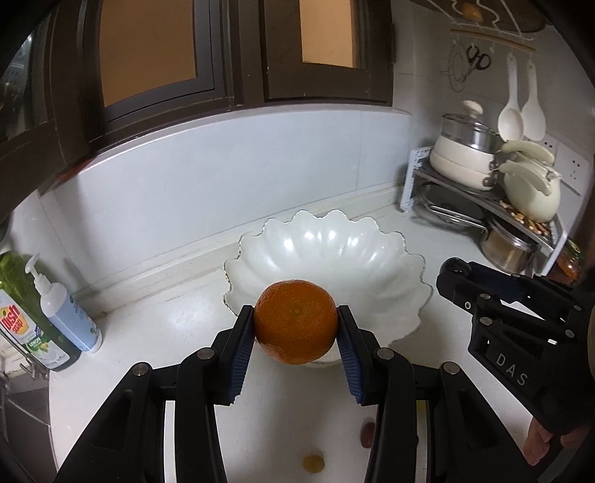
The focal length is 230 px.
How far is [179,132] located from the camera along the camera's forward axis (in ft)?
0.843

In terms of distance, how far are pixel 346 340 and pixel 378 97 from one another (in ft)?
1.918

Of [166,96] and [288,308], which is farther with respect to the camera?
[166,96]

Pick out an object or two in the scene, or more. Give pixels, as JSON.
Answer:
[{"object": "cream kettle", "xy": [531, 193]}]

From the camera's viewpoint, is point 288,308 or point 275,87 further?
point 275,87

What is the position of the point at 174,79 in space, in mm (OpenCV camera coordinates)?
(-231, -332, 298)

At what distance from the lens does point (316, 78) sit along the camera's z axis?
0.358 m

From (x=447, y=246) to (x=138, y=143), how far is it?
0.609 meters

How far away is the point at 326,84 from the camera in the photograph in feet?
1.228

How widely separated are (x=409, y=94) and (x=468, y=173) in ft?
0.833

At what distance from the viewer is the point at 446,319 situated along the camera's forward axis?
0.293 m

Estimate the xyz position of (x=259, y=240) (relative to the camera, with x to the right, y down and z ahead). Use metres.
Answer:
(-0.057, -0.020, 0.370)

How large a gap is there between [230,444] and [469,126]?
64.6cm

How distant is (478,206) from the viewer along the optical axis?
0.470 meters

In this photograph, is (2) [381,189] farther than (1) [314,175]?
Yes

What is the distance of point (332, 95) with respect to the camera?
0.397 m

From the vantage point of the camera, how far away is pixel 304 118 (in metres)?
0.338

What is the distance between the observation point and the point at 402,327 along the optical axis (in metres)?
0.239
